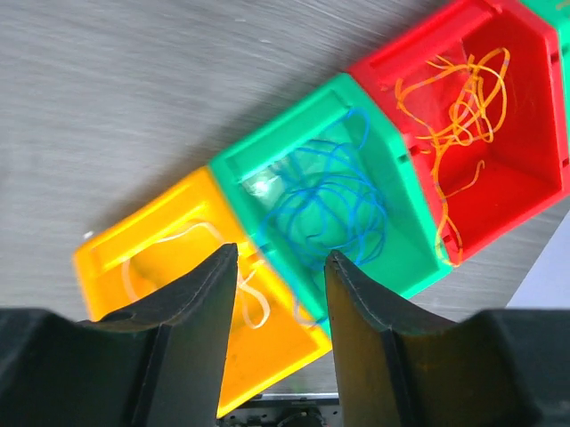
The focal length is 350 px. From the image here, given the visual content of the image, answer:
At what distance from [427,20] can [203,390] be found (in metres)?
0.272

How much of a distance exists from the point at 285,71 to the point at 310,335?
0.218 metres

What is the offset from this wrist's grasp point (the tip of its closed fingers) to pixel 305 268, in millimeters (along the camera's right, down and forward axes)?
(21, 33, 177)

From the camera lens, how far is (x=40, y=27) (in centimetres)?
21.6

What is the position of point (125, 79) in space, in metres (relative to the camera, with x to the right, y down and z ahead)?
(-0.112, -0.093, 0.241)

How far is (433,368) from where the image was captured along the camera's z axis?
0.162ft

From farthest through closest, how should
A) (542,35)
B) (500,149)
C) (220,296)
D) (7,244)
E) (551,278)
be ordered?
(551,278)
(500,149)
(7,244)
(542,35)
(220,296)

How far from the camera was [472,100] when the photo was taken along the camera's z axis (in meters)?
0.285

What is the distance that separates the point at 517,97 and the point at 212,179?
0.241 m

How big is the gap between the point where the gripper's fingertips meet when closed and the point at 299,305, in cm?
12.7

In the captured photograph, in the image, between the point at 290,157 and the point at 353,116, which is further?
the point at 290,157

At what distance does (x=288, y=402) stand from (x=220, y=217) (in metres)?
0.311

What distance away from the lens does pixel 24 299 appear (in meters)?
0.290

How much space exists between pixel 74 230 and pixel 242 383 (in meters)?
0.190

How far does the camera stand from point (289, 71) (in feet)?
0.876

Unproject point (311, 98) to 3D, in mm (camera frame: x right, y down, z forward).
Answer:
(18, -81, 247)

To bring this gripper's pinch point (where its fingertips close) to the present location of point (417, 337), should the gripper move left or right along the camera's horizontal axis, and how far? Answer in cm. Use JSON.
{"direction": "right", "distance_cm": 2.1}

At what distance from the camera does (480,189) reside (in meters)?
0.327

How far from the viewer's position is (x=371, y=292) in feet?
0.314

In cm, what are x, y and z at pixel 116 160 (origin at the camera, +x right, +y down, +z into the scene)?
(-12.9, -4.0, 26.2)

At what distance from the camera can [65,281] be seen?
293 mm

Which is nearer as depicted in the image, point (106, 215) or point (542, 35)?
point (542, 35)

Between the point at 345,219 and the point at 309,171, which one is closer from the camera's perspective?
the point at 309,171

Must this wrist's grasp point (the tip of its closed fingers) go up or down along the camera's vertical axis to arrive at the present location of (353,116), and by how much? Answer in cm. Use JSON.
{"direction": "up", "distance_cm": 8.9}

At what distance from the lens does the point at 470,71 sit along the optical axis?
29.0 cm

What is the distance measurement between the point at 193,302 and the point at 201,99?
20.6cm

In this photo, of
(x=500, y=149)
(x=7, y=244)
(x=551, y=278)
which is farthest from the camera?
(x=551, y=278)
